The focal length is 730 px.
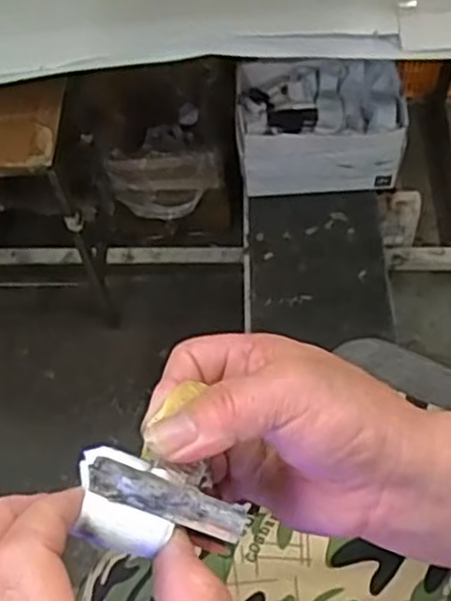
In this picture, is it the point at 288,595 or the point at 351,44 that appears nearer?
the point at 288,595

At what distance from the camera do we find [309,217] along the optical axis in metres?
1.379

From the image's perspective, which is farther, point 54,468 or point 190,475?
point 54,468

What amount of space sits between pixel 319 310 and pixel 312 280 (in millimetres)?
59

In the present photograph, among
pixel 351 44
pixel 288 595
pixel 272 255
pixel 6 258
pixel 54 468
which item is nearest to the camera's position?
pixel 288 595

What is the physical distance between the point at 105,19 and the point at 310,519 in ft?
3.279

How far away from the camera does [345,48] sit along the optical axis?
3.557 ft

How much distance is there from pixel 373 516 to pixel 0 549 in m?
0.154

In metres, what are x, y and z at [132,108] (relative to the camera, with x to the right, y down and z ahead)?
(-0.223, -0.458, 1.734)

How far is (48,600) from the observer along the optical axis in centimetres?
22.9

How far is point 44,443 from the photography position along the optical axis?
4.955 ft

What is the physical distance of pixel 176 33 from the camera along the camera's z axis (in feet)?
3.532

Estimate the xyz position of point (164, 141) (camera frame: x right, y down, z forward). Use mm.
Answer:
(-153, -400, 1826)

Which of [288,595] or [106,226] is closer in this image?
[288,595]

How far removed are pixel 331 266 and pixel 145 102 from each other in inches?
27.62

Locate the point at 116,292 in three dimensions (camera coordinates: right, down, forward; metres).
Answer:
(-0.259, -0.019, 1.712)

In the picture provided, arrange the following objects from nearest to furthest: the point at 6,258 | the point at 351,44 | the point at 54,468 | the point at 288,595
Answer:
the point at 288,595 → the point at 351,44 → the point at 54,468 → the point at 6,258

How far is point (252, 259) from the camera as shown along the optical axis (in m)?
1.373

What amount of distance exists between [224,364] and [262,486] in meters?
0.062

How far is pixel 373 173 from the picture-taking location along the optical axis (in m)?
1.365

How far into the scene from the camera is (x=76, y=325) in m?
1.669

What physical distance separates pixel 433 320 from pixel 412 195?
0.277 meters

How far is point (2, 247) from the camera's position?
1679 mm
